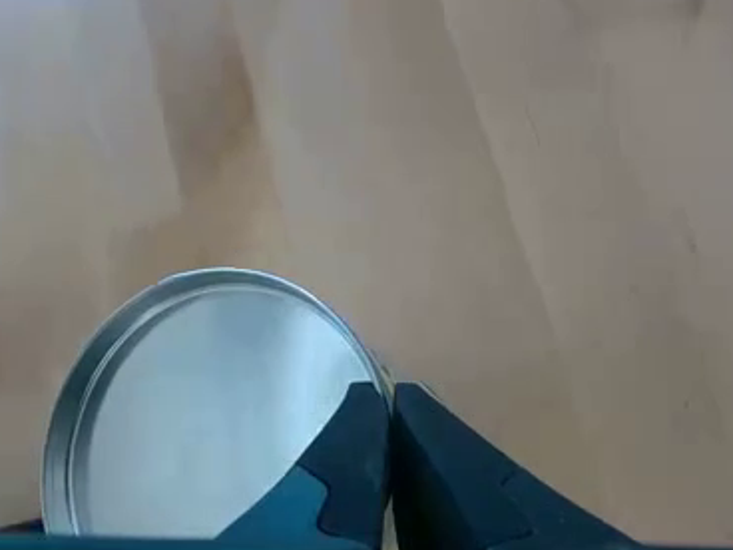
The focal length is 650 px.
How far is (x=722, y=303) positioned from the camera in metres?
0.244

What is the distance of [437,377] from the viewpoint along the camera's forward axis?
0.266 meters

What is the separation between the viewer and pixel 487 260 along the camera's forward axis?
10.55 inches

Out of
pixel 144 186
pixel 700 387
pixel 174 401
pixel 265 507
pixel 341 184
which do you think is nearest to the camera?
pixel 265 507

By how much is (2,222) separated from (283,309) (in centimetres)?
27.4

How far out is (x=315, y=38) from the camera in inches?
11.96

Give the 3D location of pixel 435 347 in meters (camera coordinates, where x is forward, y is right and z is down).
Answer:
(0.268, 0.028, 0.030)

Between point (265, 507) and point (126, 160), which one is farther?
point (126, 160)

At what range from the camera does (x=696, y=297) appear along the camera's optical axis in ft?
0.810

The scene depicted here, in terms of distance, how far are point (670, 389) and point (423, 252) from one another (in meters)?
0.107

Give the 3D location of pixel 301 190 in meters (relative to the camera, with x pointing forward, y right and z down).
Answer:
(0.294, -0.030, -0.038)

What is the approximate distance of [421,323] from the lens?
0.271m

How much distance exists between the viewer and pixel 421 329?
0.887ft

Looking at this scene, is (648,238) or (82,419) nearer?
(82,419)

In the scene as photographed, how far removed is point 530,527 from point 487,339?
8.08 inches

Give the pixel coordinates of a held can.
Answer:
(210, 403)

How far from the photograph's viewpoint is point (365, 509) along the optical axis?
0.208ft

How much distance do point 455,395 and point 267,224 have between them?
113mm
